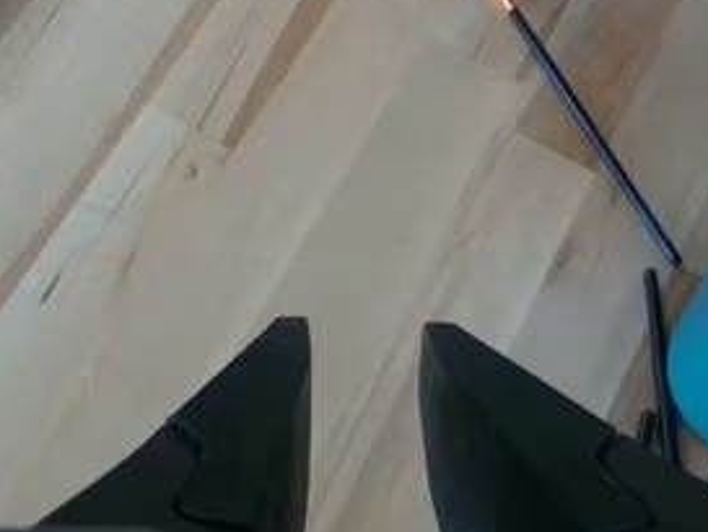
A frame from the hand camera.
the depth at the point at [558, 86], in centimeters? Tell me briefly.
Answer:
In camera coordinates, the point at [558, 86] has a depth of 36.2cm.
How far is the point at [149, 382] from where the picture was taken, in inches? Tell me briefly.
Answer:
The distance from the camera to the point at [149, 382] is 12.5in.
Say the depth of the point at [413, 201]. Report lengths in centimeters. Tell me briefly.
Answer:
The point at [413, 201] lies at roughly 34.5cm from the camera.
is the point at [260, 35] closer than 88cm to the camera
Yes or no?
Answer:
yes
